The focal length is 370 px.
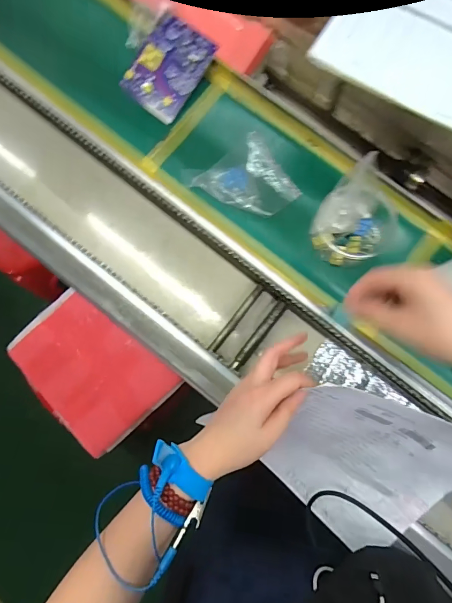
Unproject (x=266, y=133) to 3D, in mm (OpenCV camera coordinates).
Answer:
(59, -246, 540)

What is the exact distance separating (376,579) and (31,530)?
2096 mm

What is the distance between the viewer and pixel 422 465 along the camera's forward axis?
1.414 feet

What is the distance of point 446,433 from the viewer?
1.281 feet

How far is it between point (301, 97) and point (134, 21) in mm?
284

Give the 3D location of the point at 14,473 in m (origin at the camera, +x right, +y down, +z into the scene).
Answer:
(-1.085, 0.884, 1.900)

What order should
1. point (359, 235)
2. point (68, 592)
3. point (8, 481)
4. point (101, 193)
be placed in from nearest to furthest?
point (68, 592) < point (359, 235) < point (101, 193) < point (8, 481)

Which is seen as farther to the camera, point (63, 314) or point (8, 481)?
point (8, 481)

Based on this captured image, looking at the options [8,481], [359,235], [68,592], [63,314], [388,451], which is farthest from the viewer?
[8,481]

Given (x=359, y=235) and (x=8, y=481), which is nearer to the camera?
(x=359, y=235)

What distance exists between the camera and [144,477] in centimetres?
33.0

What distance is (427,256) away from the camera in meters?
0.515

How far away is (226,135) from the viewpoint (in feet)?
1.764

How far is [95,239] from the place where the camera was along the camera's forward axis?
0.655m

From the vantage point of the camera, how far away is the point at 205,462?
1.069ft

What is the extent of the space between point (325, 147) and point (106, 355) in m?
0.576

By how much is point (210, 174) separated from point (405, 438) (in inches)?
16.24

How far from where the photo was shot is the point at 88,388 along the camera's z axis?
2.569 ft

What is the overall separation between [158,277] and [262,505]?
40.5 cm

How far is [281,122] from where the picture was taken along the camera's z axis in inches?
21.15

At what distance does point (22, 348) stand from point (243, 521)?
55.9 cm

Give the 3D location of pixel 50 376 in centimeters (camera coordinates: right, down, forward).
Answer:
(-37.1, 15.8, 78.1)
